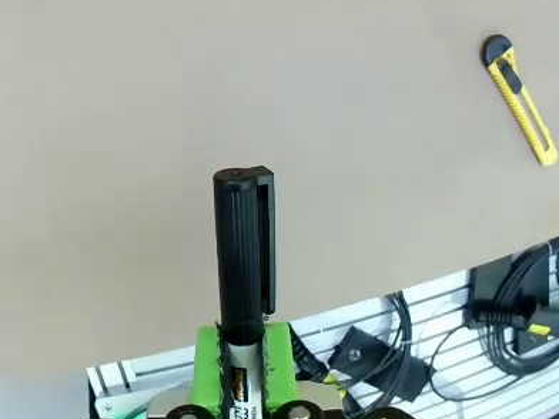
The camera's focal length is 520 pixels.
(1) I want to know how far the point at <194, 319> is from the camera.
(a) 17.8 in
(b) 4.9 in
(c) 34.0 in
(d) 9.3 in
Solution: a
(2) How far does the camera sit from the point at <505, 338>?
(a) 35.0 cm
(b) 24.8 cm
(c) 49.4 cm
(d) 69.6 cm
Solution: d
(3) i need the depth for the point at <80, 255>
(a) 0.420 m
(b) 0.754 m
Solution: a
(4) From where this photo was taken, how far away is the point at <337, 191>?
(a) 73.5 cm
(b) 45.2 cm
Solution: b
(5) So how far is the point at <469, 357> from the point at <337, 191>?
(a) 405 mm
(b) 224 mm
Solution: a
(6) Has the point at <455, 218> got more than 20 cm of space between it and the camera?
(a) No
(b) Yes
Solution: b
